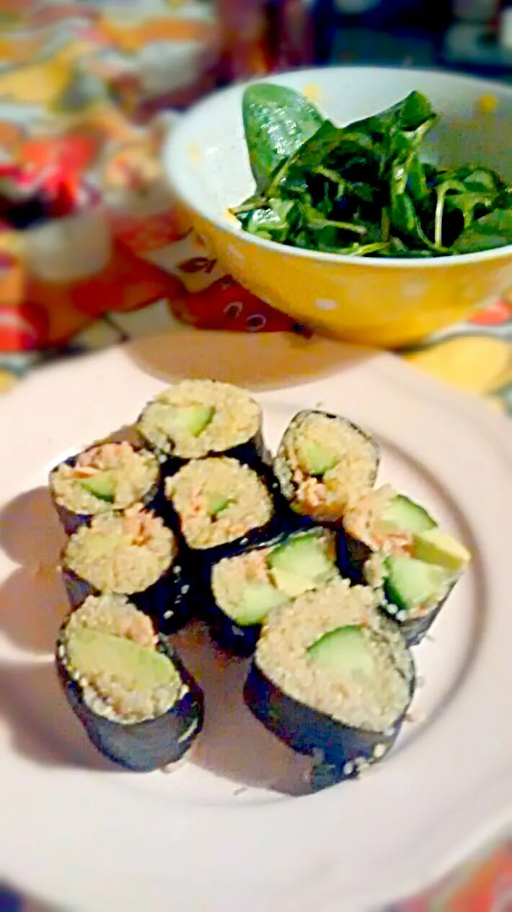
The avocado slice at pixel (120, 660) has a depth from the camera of 0.40m.
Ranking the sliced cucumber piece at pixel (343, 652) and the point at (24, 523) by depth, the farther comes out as the point at (24, 523).
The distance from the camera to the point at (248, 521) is 0.44m.
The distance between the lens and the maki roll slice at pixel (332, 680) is 0.40m.
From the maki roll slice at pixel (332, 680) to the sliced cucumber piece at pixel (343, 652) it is 0.01m.
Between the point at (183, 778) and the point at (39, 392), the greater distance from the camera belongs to the point at (39, 392).
